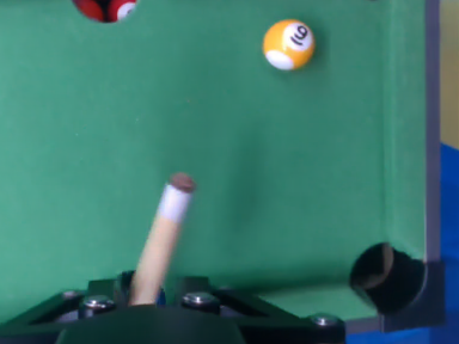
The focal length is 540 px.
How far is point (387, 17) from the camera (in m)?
0.29
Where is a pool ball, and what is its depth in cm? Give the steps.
Position in the image: (289, 38)
Opposite edges: (263, 44), (314, 44)
Apparent span = 314 − 263 = 51 px
True span ≈ 2.6 cm
Depth = focal length × true span ÷ apparent span = 540 × 2.6 ÷ 51 = 27.5 cm
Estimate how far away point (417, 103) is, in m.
0.29
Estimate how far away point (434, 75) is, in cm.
29.3
